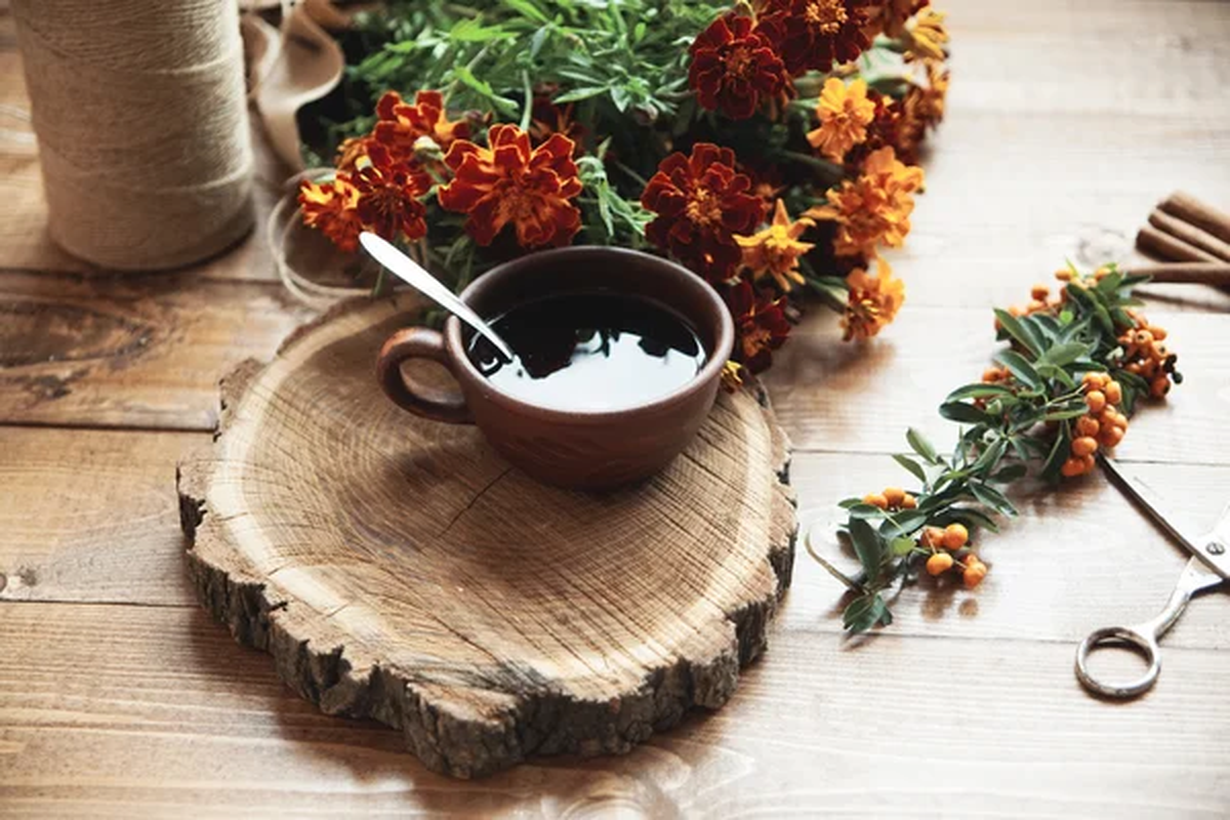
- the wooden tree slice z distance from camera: 0.75 metres
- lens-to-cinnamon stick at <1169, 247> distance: 0.93 metres
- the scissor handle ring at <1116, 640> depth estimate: 0.76 metres
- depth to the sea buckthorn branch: 0.81 metres
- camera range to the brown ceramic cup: 0.73 metres
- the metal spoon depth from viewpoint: 0.77 metres
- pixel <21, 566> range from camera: 0.78 metres
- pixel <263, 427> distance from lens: 0.79 metres
